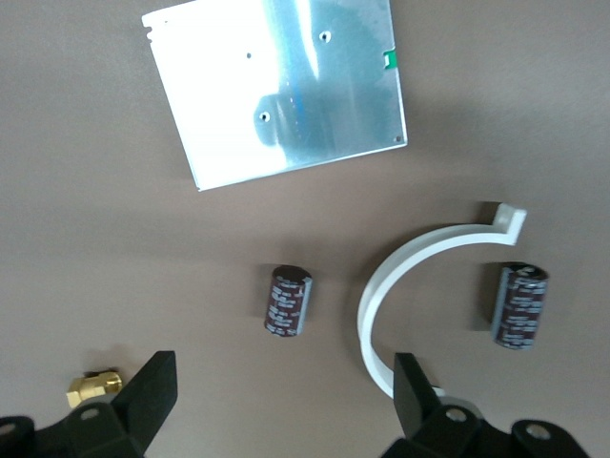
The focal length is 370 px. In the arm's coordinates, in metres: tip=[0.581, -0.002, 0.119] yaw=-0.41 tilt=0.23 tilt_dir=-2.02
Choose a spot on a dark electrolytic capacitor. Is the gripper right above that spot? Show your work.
Dark electrolytic capacitor: pixel (291, 281)
Where the gripper would land: (295, 260)
Error right in the picture ≈ -0.003 m
Error up in the picture ≈ -0.006 m
Picture right, in the arm's axes = (cos(yaw), sin(yaw)) = (cos(-0.41), sin(-0.41)) = (0.917, -0.399)
Picture up, in the arm's axes = (-sin(yaw), cos(yaw)) = (0.399, 0.917)
Move = error right × picture right + error up × picture up = -0.003 × (0.917, -0.399) + (-0.006) × (0.399, 0.917) = (-0.005, -0.004) m
Target = tip + move = (0.581, -0.002) + (-0.005, -0.004) = (0.576, -0.006) m
Distance to move = √((-0.005)² + (-0.004)²) = 0.006 m
Lined up (within 0.02 m)? 0.006 < 0.02, so yes
